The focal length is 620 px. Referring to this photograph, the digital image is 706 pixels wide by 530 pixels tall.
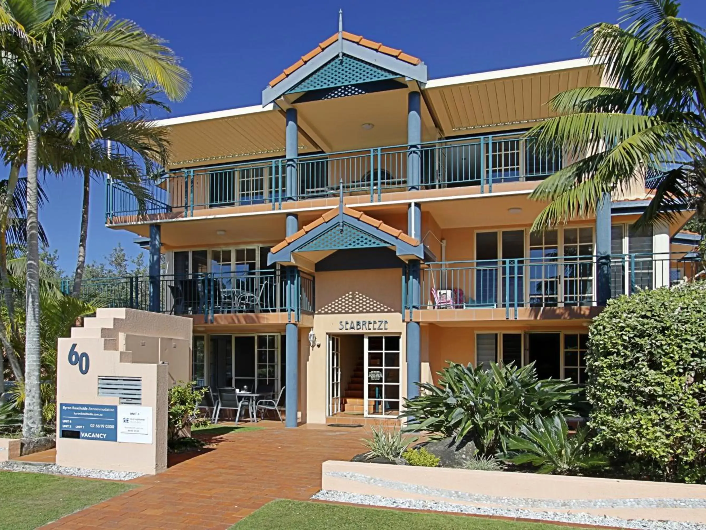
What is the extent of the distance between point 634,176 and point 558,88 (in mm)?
5131

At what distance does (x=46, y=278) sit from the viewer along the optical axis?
1935cm

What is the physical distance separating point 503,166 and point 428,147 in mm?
2159

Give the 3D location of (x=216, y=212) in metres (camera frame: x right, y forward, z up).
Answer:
(-3.41, 15.50, 1.32)

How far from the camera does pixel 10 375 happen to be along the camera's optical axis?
47.3 feet

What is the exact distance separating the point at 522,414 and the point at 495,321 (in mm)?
5352

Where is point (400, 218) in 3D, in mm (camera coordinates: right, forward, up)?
(1175, 15523, 1159)

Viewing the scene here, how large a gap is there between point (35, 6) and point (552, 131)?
339 inches

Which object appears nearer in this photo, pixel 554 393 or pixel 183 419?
pixel 554 393

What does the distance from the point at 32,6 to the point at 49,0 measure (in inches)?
13.8

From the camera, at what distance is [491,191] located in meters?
13.6

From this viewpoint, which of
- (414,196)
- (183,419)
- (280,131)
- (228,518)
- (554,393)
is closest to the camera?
(228,518)

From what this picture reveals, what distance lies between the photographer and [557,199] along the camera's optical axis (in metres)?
9.78

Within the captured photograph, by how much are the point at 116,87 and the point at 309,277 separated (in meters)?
6.05

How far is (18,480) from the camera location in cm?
863

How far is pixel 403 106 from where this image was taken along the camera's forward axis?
15.2m

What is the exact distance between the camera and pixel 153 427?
29.9 feet

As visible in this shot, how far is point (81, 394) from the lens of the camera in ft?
31.5

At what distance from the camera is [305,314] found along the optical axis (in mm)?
14978

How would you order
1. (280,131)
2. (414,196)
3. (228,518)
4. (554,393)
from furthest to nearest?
(280,131), (414,196), (554,393), (228,518)

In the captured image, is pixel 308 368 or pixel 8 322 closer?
pixel 8 322

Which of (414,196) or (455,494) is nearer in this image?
(455,494)

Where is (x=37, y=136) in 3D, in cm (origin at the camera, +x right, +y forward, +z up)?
(-547, 1076, 223)
